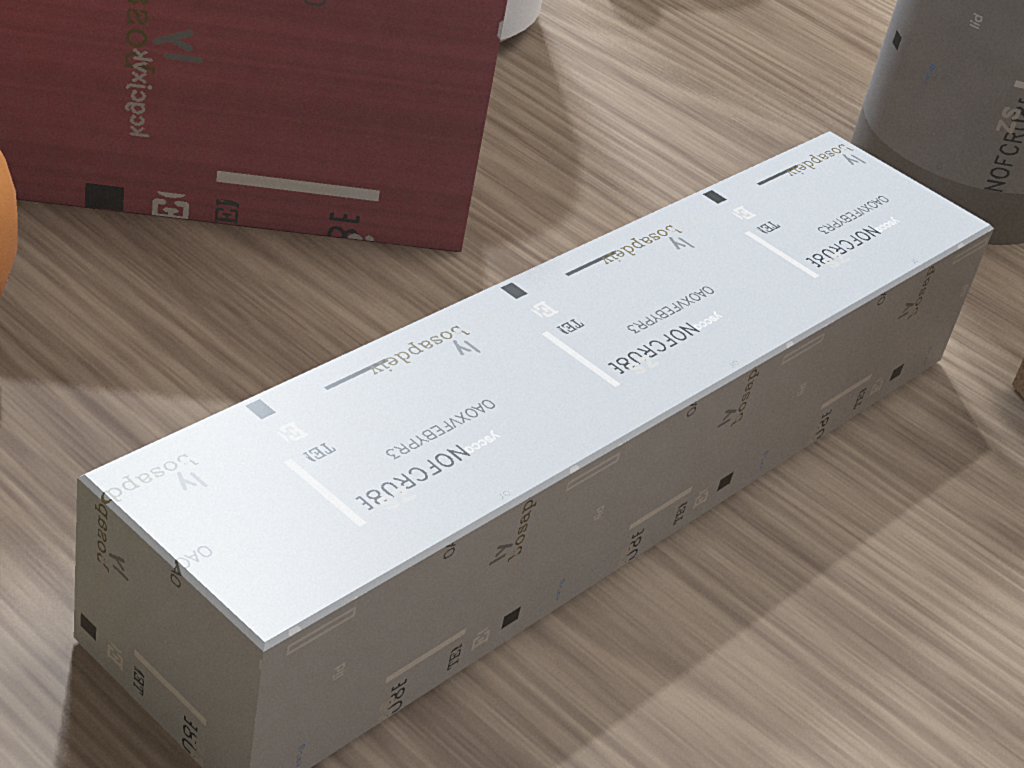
If I'm looking through this camera, how far away is the box seen at (504, 453)?
A. 58.3 centimeters
B. 119.8 centimeters
C. 246.2 centimeters
D. 28.4 centimeters
D
i need the depth for the point at (521, 281)
A. 62.0 centimeters
B. 119.6 centimeters
C. 16.7 centimeters
D. 32.2 centimeters
D
What's the depth of the point at (444, 246) in this frame?
A. 38.9 centimeters
B. 71.1 centimeters
A
Which one is farther, camera-wise: the point at (365, 534) or the point at (668, 196)?
A. the point at (668, 196)
B. the point at (365, 534)
A
How far back from the lens is the point at (484, 71)?
A. 36.2 centimeters
B. 60.4 centimeters
A
The point at (484, 474) closer than 10 centimeters to the lens?
A. No
B. Yes
A
How much distance lies between the box seen at (504, 453) and the point at (638, 495), point to point?
A. 3.5 centimeters
B. 2.1 centimeters
A
